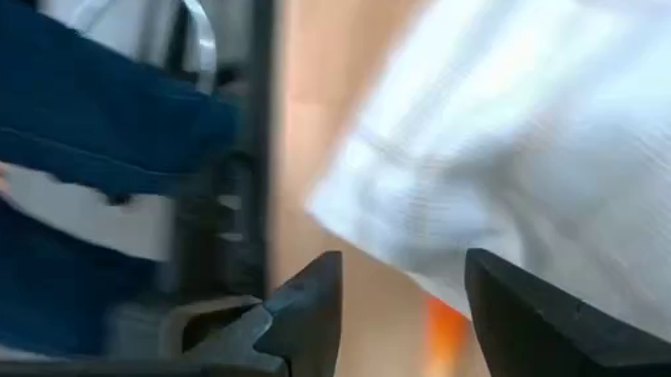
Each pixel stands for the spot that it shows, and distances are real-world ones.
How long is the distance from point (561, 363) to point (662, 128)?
0.087 m

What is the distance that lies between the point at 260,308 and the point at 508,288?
48 millimetres

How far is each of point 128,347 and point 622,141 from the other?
16.0cm

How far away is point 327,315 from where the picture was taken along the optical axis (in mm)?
93

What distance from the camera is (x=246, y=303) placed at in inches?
6.27

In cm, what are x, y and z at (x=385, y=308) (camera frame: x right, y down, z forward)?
(1.8, 4.2, 14.8)

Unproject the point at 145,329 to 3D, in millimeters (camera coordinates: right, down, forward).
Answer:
(-58, 43, 133)

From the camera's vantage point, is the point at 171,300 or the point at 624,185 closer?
the point at 624,185

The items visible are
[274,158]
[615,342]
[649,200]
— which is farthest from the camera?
[274,158]

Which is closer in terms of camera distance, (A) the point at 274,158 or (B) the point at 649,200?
(B) the point at 649,200

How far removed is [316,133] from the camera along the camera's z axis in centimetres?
16.6

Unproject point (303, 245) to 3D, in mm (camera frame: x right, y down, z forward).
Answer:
(-12, 22, 165)

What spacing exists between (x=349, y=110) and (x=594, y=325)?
11.4 cm

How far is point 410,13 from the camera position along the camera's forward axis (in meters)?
0.152

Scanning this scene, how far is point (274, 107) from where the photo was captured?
0.574 feet

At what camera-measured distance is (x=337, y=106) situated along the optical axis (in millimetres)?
163

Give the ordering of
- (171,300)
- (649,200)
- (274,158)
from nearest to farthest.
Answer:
(649,200)
(171,300)
(274,158)

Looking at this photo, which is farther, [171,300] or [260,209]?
[260,209]

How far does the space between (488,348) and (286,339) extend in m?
0.051

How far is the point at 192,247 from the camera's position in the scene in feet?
0.516

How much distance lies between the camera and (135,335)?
134 millimetres

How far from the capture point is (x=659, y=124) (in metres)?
0.114

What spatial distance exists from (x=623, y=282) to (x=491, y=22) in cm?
8.8
